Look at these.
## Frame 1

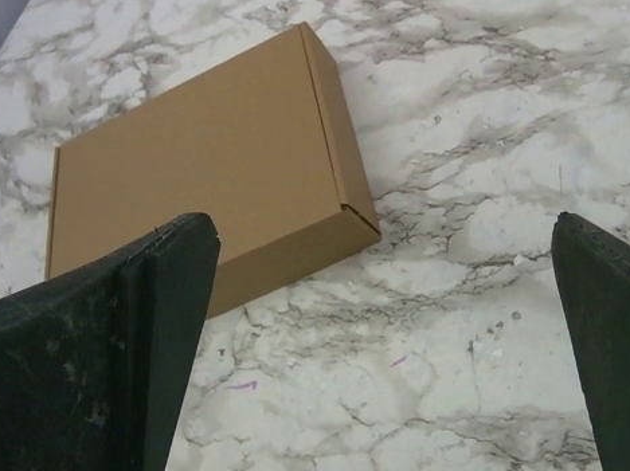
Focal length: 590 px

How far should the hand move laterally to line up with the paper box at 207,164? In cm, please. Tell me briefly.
It's 14.4 cm to the left.
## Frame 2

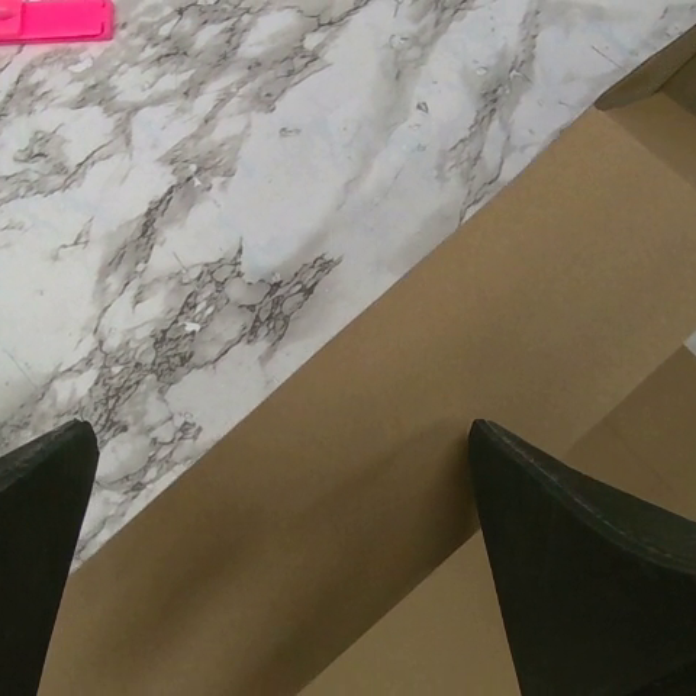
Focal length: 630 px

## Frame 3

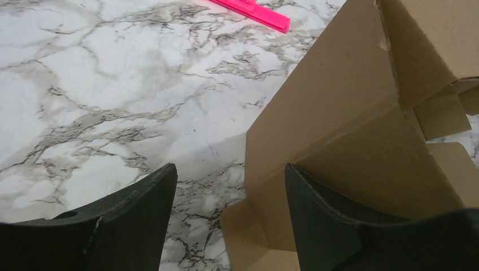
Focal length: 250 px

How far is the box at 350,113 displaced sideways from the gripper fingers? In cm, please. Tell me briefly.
From here, 5.4 cm to the right.
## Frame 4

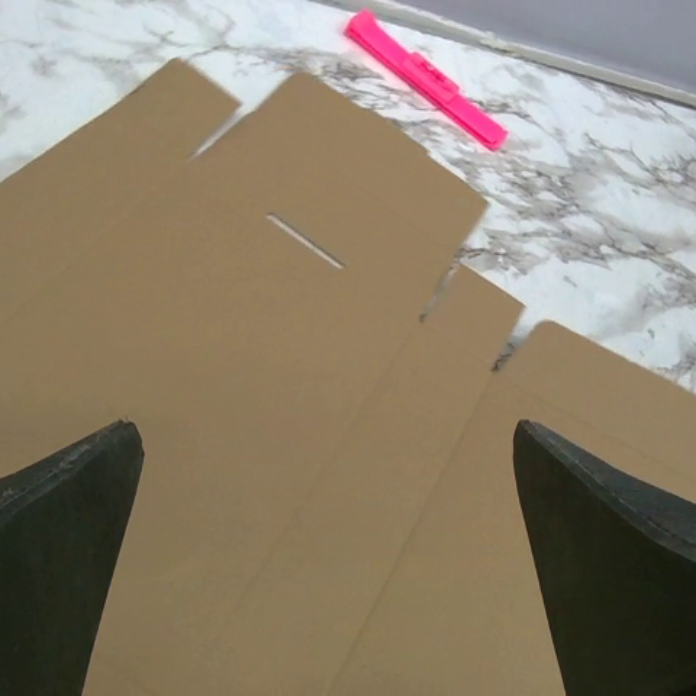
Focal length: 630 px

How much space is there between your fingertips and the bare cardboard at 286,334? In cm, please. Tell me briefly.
The bare cardboard at 286,334 is 23.5 cm away.
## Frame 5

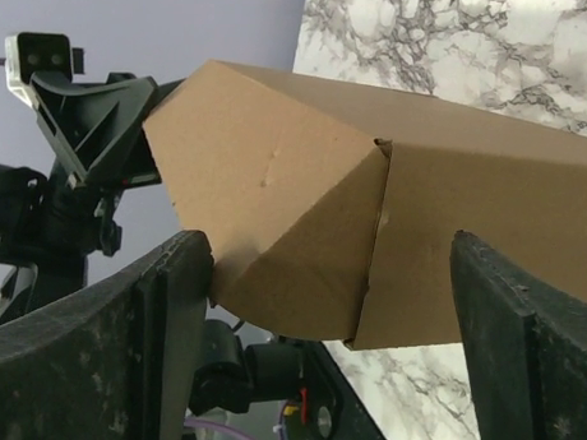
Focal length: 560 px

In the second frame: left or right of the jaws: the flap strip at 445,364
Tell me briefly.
Hmm, right.
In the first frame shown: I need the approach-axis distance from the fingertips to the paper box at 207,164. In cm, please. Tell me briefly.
20.0 cm.
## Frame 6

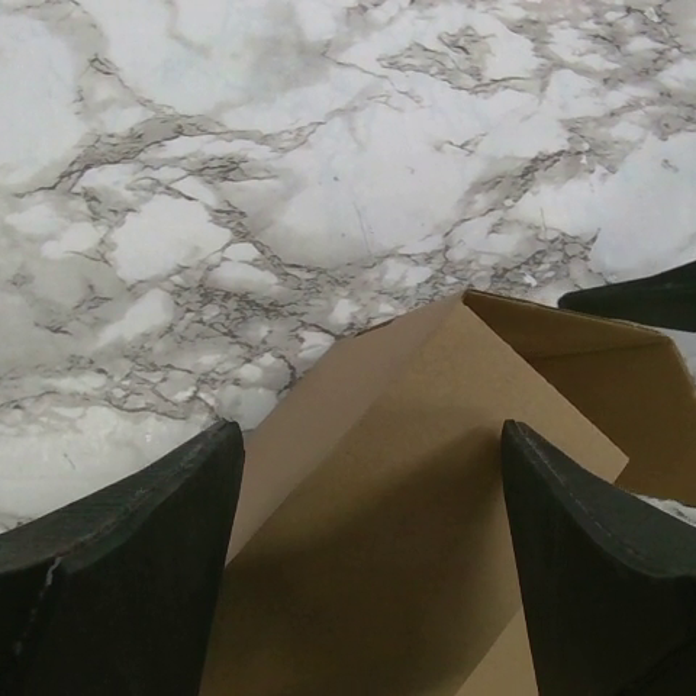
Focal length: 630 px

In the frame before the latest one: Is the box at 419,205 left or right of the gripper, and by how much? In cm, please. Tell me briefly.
Close to 2.3 cm to the right.
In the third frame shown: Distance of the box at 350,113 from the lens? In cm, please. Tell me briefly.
Looks like 10.5 cm.
